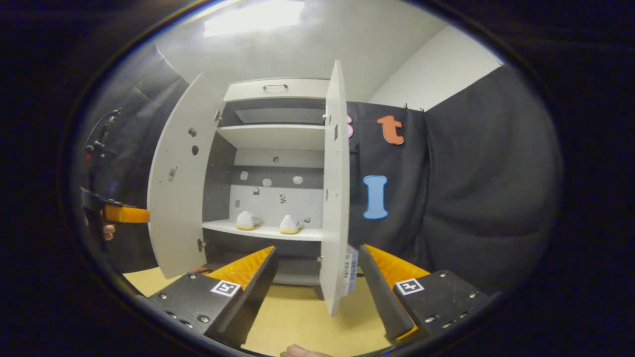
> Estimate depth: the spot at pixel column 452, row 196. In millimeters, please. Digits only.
745
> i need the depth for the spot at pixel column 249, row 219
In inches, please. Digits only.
21
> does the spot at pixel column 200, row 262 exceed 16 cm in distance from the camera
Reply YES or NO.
YES
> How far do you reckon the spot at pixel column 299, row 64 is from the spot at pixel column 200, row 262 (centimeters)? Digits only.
204
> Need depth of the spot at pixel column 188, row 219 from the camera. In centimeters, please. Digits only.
38
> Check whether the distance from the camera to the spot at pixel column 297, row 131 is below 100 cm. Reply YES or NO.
YES
